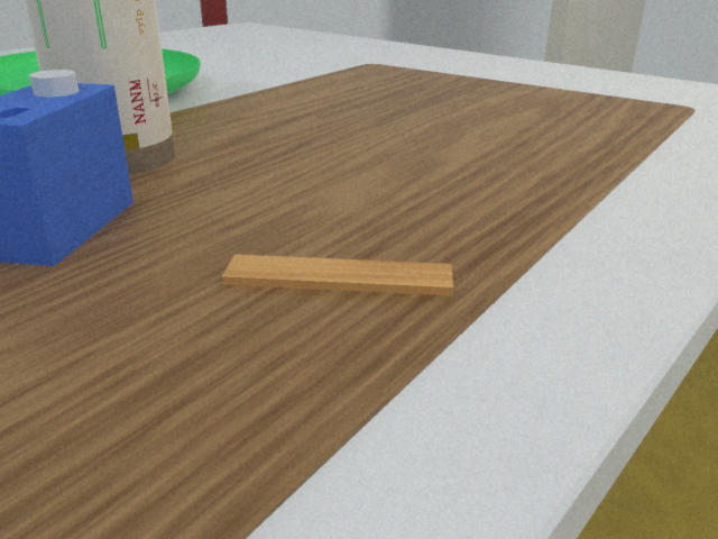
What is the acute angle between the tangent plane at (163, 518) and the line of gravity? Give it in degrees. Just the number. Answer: 90
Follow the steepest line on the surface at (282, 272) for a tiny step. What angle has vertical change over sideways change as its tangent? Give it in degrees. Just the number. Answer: 0
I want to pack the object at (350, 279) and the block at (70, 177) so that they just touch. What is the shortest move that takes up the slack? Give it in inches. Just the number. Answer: 3.0
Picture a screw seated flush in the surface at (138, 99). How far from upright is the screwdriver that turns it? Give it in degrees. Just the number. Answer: 90
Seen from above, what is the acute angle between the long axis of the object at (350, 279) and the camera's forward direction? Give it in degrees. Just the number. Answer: 85
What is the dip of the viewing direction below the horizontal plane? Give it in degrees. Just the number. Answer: 28
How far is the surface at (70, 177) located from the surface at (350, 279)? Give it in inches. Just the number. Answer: 5.3
